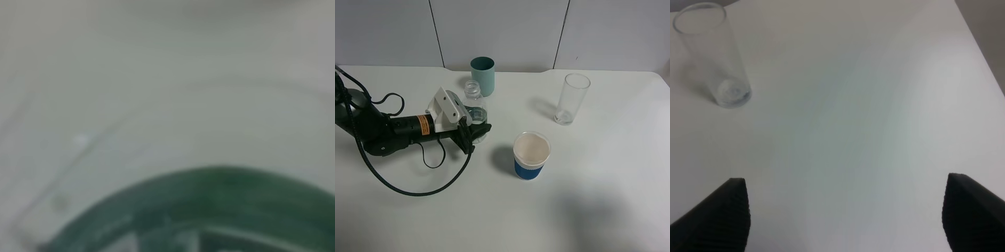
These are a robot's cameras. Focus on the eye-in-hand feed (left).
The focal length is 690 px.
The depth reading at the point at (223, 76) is 25 centimetres.
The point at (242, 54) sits 26 centimetres from the camera.
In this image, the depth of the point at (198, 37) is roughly 26 centimetres.
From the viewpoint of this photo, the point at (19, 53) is 26 centimetres away.
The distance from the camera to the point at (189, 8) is 27 centimetres.
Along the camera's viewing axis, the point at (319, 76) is 25 centimetres out.
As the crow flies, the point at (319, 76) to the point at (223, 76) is 4 centimetres.
